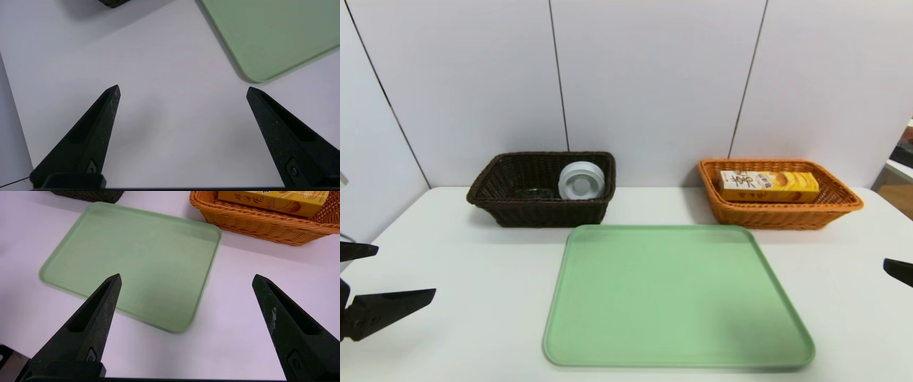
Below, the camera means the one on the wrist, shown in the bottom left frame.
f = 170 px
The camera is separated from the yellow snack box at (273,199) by 36.5 cm.
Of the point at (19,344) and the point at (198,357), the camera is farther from the point at (19,344).
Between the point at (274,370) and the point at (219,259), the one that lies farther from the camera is the point at (219,259).
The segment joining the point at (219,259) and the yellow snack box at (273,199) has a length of 16.9 cm.
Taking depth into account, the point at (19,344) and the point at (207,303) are 39.4 cm apart.
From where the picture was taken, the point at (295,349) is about 7.4 cm away.
